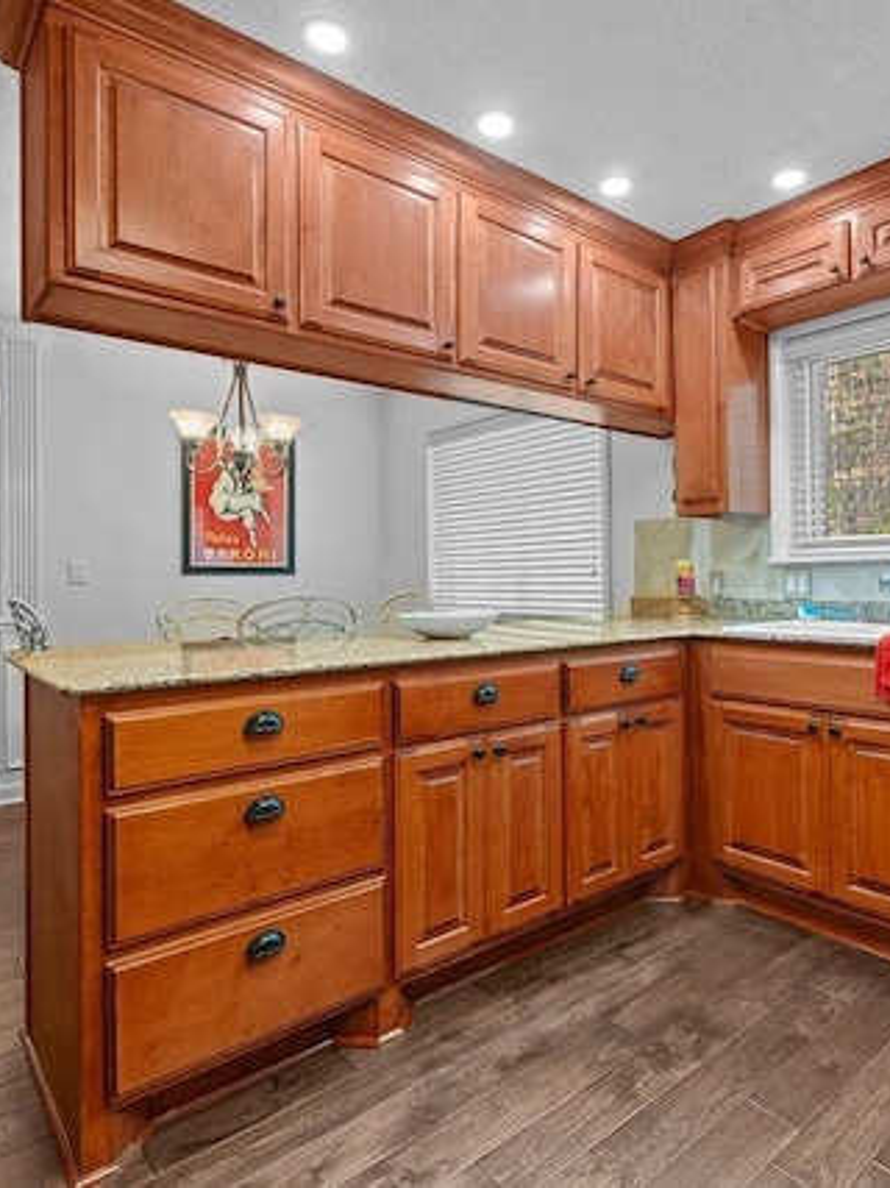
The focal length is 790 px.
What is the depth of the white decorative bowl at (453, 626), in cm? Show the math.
Edges: (397, 619), (495, 619)
True size ≈ 30.4 cm
Apparent size = 495 − 397 = 98 px
Distance = focal length × true size / apparent size = 790 × 30.4 / 98 = 245.1 cm
